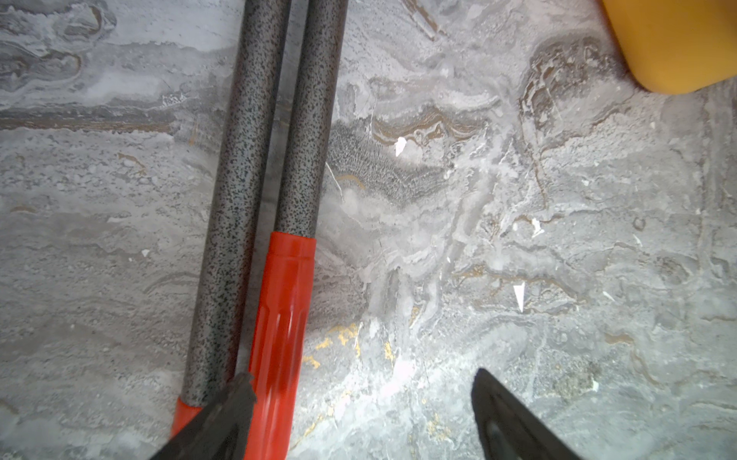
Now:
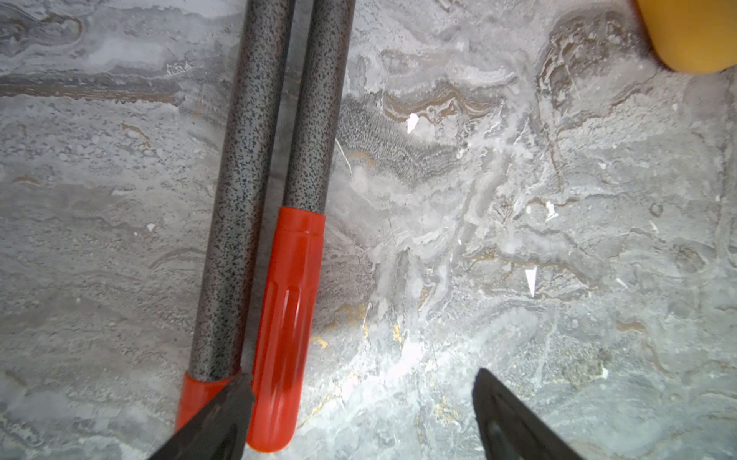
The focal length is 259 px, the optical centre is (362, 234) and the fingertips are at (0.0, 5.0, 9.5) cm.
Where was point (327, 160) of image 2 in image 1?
[317, 186]
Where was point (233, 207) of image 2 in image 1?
[226, 234]
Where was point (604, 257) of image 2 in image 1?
[590, 271]
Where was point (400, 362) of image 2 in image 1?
[392, 381]
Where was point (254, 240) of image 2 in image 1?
[246, 265]
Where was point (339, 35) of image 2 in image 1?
[328, 68]
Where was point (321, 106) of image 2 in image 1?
[311, 135]
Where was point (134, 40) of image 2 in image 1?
[131, 73]
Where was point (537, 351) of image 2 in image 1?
[528, 365]
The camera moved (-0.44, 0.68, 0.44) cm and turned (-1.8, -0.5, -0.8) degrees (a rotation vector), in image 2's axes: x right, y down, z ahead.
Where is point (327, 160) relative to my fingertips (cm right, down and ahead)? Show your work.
In image 1: (317, 186)
Lens distortion: small, but non-square pixels can throw off triangulation
Depth by eye ≈ 13.2 cm
Right of the camera ≈ -1.8 cm
Down from the camera ≈ -3.5 cm
From the fingertips = (right, down, depth) − fingertips = (-1.8, -3.5, 13.2) − (0.0, 5.0, 9.5) = (-1.8, -8.5, 3.7) cm
Would closing now pinch that exact spot? no
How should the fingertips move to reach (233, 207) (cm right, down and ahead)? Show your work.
In image 1: (226, 234)
Lens distortion: small, but non-square pixels can throw off triangulation
Depth by eye ≈ 11.7 cm
Right of the camera = (x − centre x) × depth ÷ focal length = (233 − 362) × 11.7 ÷ 259 = -5.8 cm
Down from the camera = (y − centre y) × depth ÷ focal length = (207 − 234) × 11.7 ÷ 259 = -1.2 cm
From the fingertips = (right, down, depth) − fingertips = (-5.8, -1.2, 11.7) − (0.0, 5.0, 9.5) = (-5.8, -6.2, 2.2) cm
Would closing now pinch that exact spot? no
